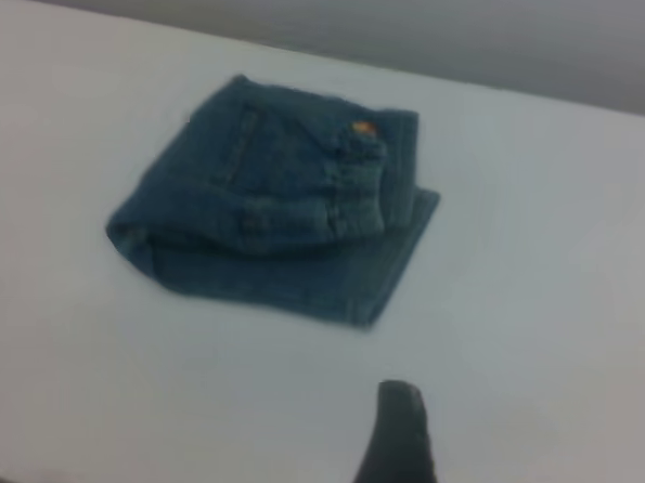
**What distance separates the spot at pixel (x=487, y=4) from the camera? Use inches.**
30.5 inches.

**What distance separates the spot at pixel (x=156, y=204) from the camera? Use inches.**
24.0 inches.

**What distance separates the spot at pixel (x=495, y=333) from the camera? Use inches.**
22.0 inches.

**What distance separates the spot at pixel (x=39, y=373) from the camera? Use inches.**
21.0 inches.

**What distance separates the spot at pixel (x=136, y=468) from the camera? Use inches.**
18.9 inches.

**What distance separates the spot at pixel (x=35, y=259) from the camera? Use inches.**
24.1 inches.

